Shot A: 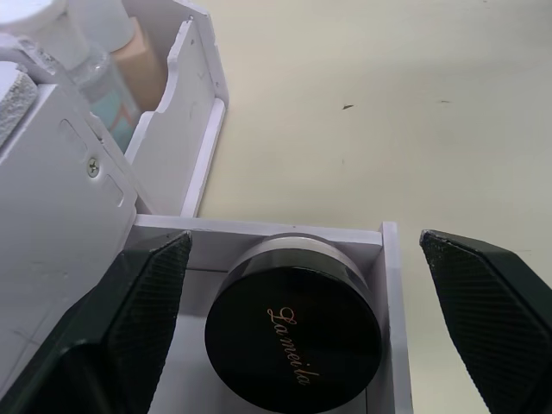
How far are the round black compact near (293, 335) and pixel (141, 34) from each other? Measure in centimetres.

15.3cm

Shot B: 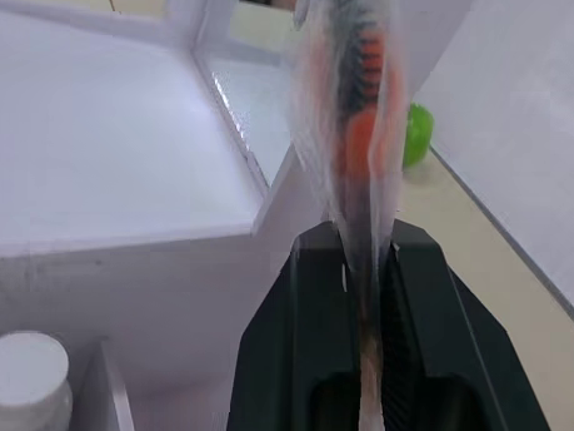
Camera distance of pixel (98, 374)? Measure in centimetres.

19.7cm

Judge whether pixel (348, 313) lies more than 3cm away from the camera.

yes

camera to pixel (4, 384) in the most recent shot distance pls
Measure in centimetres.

14.6cm

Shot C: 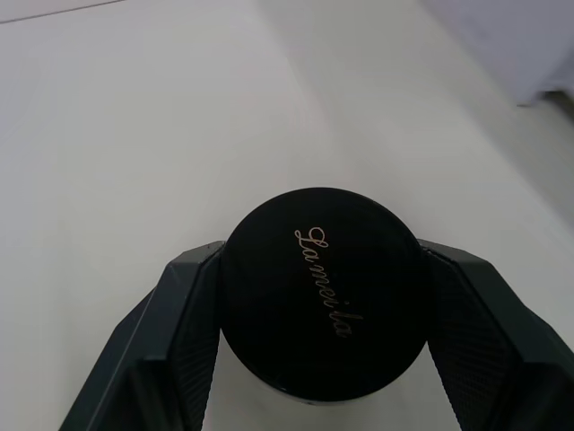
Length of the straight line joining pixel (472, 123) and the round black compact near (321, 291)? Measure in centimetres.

13.3cm

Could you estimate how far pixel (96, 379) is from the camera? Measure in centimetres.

5.6cm

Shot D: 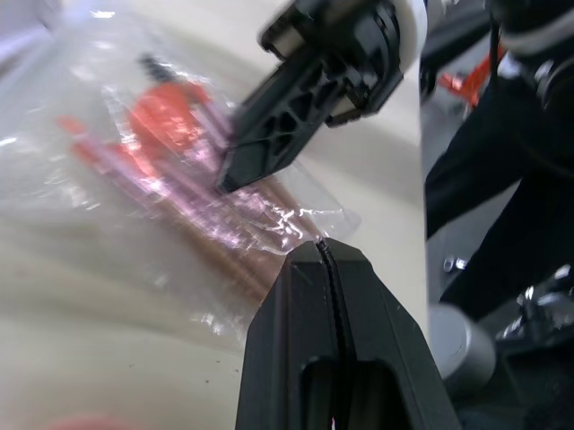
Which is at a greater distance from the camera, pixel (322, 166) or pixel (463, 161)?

pixel (463, 161)

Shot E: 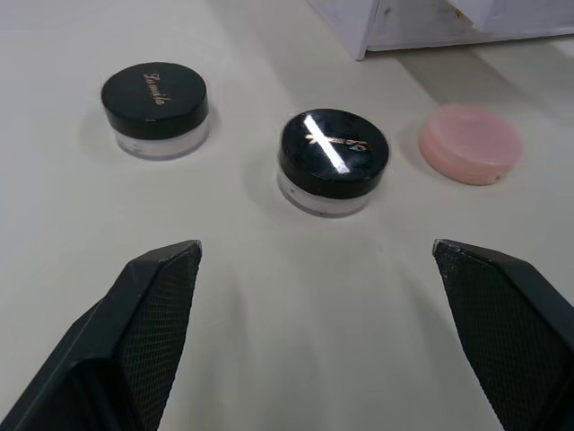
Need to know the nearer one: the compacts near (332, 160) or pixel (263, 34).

the compacts near (332, 160)

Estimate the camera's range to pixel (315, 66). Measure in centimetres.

25.9cm

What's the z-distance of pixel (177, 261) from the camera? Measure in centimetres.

8.2cm

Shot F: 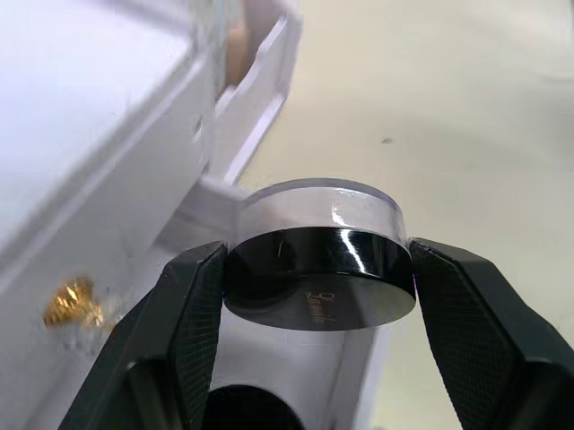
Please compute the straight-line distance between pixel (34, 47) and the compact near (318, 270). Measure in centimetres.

9.3cm

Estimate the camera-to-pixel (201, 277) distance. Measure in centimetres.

7.2cm

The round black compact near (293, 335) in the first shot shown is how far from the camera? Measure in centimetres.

9.3cm

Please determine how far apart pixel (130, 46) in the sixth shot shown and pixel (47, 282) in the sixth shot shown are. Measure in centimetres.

6.5cm

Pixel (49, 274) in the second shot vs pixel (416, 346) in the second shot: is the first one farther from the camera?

yes

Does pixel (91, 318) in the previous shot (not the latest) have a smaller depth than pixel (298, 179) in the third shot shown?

yes

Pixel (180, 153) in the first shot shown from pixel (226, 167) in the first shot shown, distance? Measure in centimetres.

4.4cm

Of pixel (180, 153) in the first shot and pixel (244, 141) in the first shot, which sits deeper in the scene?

pixel (244, 141) in the first shot

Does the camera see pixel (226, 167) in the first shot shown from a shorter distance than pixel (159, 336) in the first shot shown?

no

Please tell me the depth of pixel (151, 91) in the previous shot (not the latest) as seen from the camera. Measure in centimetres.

18.1cm

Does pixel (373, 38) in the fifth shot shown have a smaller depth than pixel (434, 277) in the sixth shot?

no

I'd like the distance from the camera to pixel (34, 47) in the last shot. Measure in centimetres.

9.1cm

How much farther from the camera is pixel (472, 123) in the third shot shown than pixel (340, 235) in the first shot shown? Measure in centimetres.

5.3cm

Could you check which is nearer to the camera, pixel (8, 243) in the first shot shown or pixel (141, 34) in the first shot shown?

pixel (8, 243) in the first shot shown

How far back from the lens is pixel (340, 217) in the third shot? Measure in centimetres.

8.4cm

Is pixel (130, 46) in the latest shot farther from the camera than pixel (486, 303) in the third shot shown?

yes

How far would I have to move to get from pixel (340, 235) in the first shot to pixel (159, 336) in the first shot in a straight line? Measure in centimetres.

6.4cm

